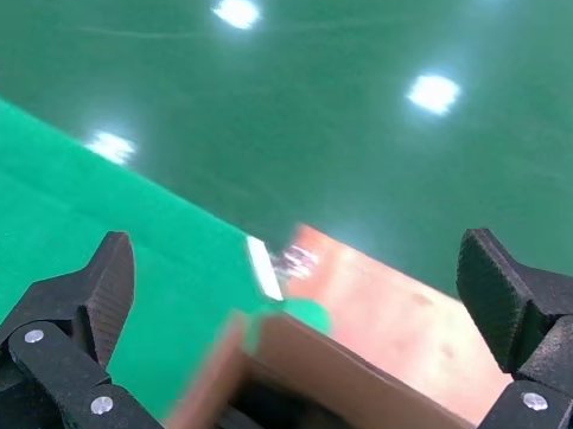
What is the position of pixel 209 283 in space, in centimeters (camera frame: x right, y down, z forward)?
(-8.3, 7.4, 55.0)

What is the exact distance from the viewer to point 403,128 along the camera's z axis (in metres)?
0.644

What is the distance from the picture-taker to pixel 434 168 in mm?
624

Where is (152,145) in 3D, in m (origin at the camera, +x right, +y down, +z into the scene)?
(-0.160, -0.083, 0.611)

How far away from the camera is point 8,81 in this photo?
634 millimetres

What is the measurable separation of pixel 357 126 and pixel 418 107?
0.084 metres

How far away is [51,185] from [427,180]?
437 millimetres

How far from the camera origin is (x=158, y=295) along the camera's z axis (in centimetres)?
54.1

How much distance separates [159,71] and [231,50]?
98mm

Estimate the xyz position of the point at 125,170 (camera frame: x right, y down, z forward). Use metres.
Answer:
(-0.189, -0.052, 0.597)

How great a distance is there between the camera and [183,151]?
0.611 metres

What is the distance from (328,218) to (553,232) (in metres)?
0.259

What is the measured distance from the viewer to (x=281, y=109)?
643mm

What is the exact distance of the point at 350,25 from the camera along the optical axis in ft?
2.308

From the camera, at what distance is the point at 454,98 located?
668 millimetres

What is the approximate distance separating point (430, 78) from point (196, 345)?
17.45 inches

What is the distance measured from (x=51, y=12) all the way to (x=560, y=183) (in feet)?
2.254

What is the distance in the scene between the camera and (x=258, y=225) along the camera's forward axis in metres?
0.580
